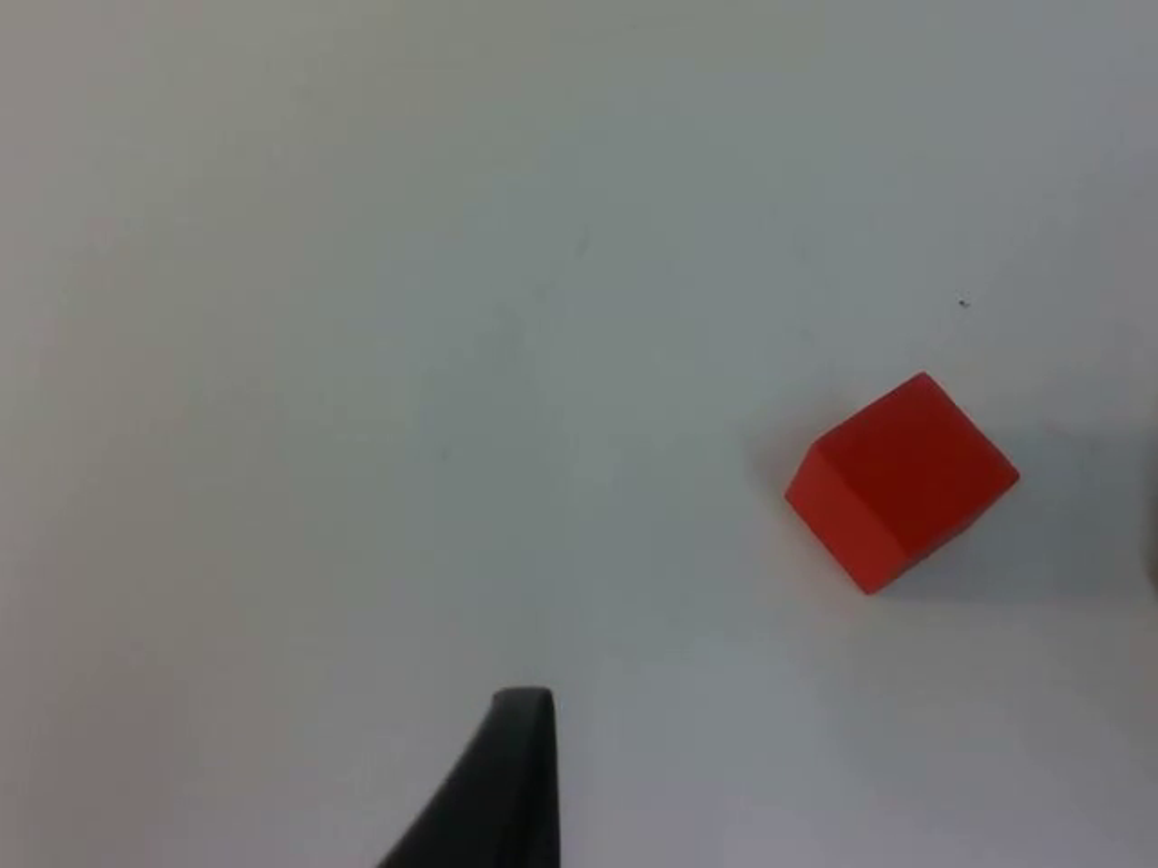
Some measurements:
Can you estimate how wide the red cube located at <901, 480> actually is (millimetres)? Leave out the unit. 65
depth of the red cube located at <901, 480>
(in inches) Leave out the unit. 14.2
